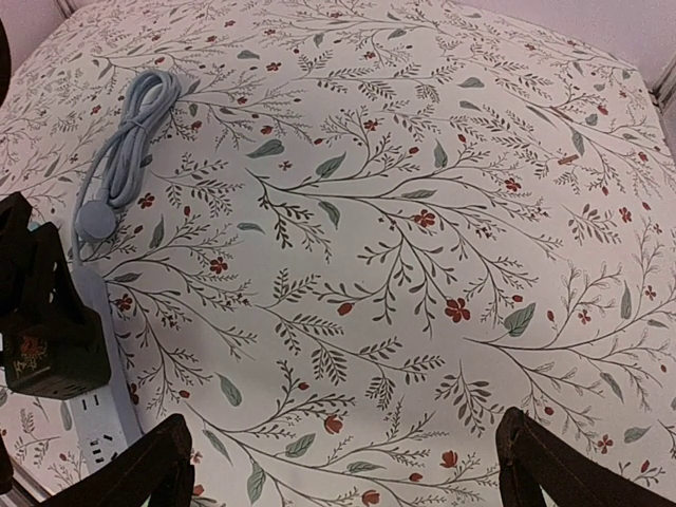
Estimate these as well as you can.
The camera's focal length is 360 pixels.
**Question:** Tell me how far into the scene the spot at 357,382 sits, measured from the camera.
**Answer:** 9.0 in from the camera.

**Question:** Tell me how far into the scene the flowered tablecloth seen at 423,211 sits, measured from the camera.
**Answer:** 10.9 in from the camera.

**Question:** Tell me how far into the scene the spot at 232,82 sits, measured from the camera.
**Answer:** 13.9 in from the camera.

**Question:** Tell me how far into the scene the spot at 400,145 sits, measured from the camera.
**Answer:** 12.0 in from the camera.

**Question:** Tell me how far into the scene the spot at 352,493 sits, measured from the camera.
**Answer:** 7.7 in from the camera.

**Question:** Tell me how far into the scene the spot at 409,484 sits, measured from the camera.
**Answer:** 7.8 in from the camera.

